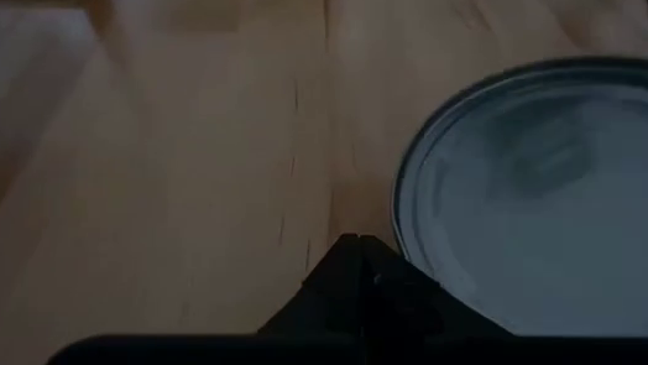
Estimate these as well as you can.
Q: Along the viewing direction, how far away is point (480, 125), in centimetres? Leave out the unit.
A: 11.5
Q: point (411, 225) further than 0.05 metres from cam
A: Yes.
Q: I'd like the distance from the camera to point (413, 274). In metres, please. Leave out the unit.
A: 0.081
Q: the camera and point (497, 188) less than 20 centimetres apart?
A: Yes.
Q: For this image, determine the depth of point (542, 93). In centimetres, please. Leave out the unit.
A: 11.2
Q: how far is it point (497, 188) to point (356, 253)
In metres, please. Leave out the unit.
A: 0.048
